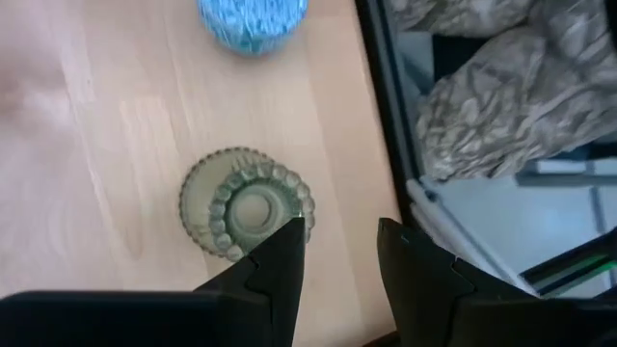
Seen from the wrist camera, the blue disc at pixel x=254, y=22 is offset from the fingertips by 42 mm to the left.
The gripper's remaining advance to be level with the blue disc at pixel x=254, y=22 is 93 mm.
